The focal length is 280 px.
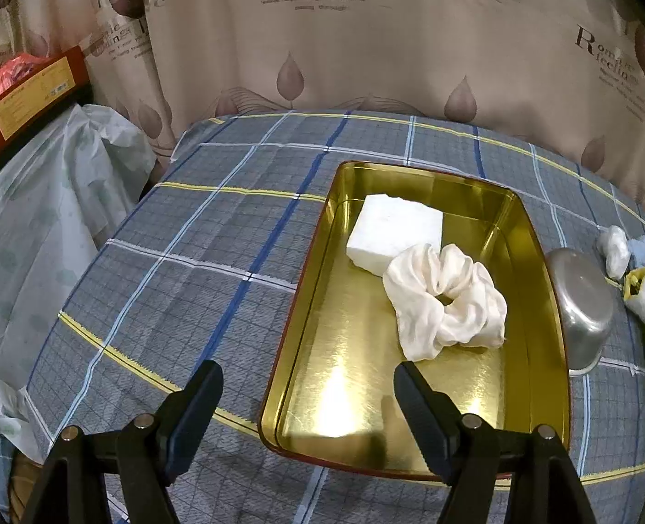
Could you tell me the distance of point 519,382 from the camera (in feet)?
0.497

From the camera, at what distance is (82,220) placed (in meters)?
0.483

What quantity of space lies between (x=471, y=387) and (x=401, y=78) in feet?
1.370

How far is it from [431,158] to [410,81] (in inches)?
5.83

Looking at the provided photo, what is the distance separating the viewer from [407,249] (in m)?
0.188

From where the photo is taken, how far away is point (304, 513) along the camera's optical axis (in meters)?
0.113

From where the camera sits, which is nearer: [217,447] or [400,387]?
[400,387]

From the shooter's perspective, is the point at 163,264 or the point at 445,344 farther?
the point at 163,264

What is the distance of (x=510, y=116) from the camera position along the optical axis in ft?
1.080

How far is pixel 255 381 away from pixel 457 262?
0.157 meters

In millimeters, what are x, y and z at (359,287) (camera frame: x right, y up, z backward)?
(28, -19, -211)

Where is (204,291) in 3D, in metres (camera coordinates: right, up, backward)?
(-0.097, -0.023, -0.218)

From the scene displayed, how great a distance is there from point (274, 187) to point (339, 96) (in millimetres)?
241

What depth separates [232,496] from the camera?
0.388 ft

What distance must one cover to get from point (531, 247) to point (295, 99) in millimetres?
435

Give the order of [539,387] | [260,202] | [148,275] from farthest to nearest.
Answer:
[260,202] → [148,275] → [539,387]

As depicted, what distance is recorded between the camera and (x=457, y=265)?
176 millimetres

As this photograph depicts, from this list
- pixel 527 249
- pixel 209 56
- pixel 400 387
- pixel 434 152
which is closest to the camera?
pixel 400 387

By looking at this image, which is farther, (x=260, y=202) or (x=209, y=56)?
(x=209, y=56)

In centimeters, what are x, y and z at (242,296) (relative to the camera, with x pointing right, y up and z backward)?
(-6.3, -2.6, -21.3)

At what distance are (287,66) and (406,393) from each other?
0.494 meters

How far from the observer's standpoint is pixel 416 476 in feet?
0.303

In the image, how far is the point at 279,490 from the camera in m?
0.122
